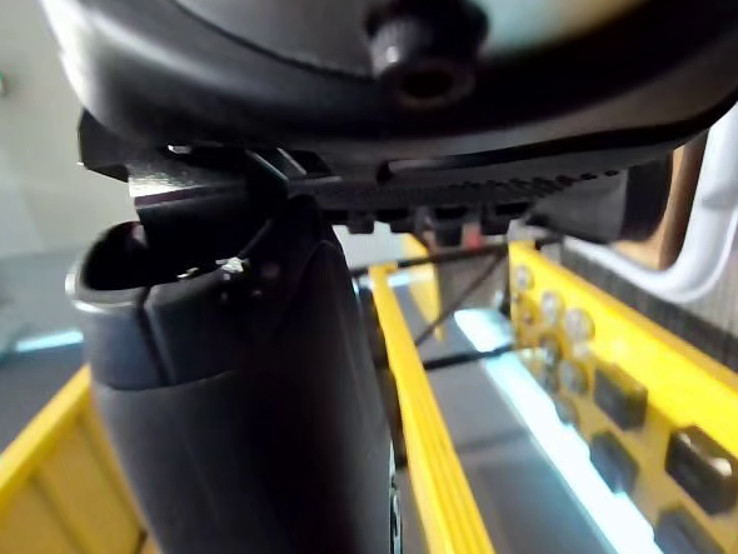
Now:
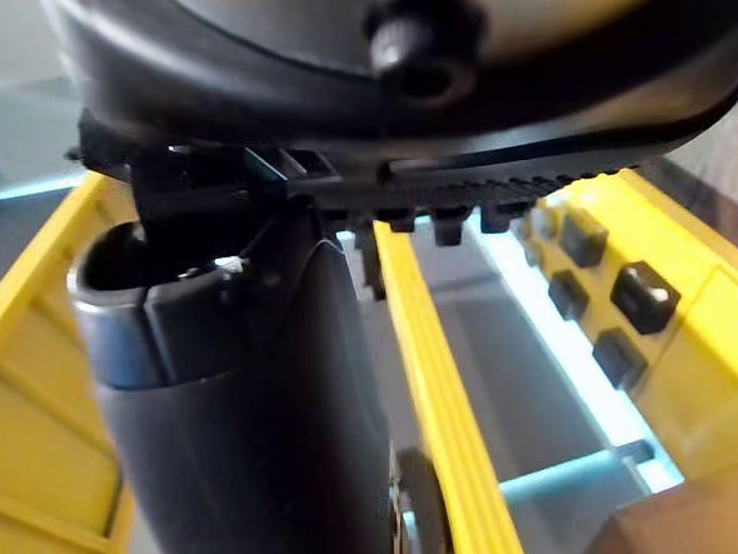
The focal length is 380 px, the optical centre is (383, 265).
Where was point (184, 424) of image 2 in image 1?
on the gripper
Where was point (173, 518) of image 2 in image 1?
on the gripper
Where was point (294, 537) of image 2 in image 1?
on the gripper
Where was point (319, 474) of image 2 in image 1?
on the gripper
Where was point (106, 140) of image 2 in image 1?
on the gripper
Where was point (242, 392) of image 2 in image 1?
on the gripper
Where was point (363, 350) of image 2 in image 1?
on the gripper
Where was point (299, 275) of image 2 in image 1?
on the gripper
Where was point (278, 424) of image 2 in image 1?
on the gripper
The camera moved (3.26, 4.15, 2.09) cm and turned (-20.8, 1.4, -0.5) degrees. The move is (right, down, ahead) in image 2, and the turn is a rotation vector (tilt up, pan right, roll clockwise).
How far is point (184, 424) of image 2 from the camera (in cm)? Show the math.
In image 1: it moves with the camera, so can't triangulate
Depth ≈ 5.2 cm
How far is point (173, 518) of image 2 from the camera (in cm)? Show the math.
In image 1: it moves with the camera, so can't triangulate
Depth ≈ 5.7 cm
